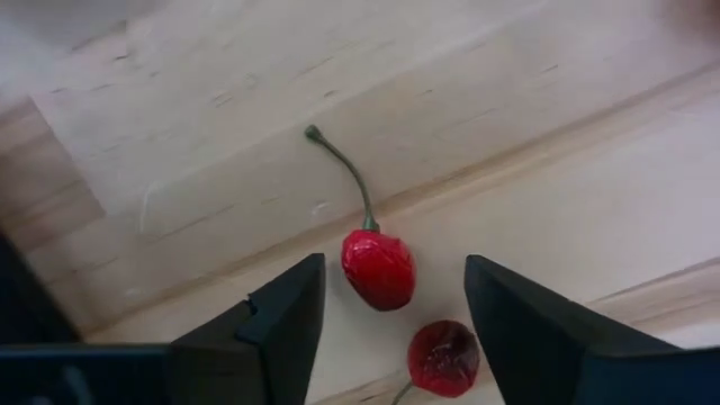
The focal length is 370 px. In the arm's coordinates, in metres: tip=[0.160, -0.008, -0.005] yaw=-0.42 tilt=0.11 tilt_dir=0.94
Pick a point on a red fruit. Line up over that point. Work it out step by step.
Red fruit: pixel (443, 352)
Where the gripper would land: (396, 269)
Error right in the image ≈ 0.013 m
Error up in the image ≈ -0.023 m
Image right, in the arm's axes = (cos(yaw), sin(yaw)) = (cos(-0.42), sin(-0.42)) = (0.913, -0.408)
Image up, in the arm's axes = (-sin(yaw), cos(yaw)) = (0.408, 0.913)
Move = error right · image right + error up · image up = 0.013 · (0.913, -0.408) + (-0.023) · (0.408, 0.913) = (0.002, -0.026) m
New position = tip + move = (0.160, -0.008) + (0.002, -0.026) = (0.162, -0.034) m
Distance to move = √(0.002² + (-0.026)²) = 0.026 m
Already lined up (within 0.02 m)? 0.026 ≥ 0.02, so no
